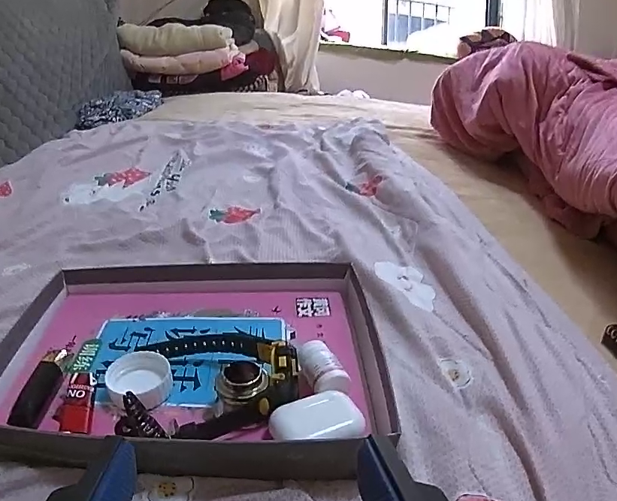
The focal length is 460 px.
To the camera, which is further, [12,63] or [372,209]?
[12,63]

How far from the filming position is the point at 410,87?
2982 mm

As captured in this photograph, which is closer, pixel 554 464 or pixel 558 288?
pixel 554 464

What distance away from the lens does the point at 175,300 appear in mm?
444

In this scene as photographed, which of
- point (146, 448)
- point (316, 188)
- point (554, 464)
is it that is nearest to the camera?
point (146, 448)

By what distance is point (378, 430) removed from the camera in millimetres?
289

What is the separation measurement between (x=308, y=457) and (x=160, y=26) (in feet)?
7.34

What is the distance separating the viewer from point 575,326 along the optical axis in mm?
449

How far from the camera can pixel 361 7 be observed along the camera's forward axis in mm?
3351

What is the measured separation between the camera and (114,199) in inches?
27.75

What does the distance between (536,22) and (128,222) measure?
3.19 meters

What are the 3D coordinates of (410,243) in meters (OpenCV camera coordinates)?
(0.135, -0.011, 0.601)

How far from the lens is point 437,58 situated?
290.6cm

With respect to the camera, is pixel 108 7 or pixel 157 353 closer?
pixel 157 353

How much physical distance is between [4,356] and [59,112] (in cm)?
122.1

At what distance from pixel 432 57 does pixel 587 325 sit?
2877mm

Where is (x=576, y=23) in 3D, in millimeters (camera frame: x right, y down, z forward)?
(1916, -1669, 2585)

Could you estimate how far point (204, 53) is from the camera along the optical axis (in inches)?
74.36

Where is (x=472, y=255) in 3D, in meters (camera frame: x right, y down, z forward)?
(0.218, 0.002, 0.587)

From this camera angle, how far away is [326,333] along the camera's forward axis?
0.40 meters

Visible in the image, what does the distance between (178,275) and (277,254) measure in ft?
0.46

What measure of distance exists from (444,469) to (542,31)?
3.29 metres

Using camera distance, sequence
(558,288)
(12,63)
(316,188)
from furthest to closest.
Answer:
(12,63), (316,188), (558,288)
